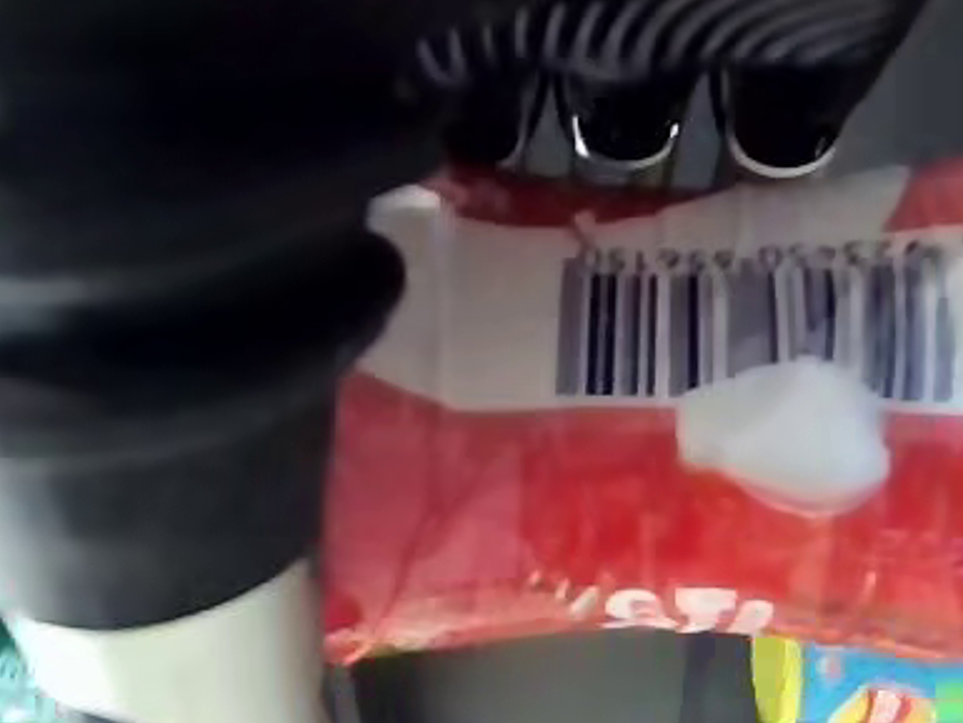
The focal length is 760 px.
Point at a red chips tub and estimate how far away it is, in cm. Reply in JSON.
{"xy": [804, 411], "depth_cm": 8.2}
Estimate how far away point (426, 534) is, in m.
0.09
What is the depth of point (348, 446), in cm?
8.4
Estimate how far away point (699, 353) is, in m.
0.09
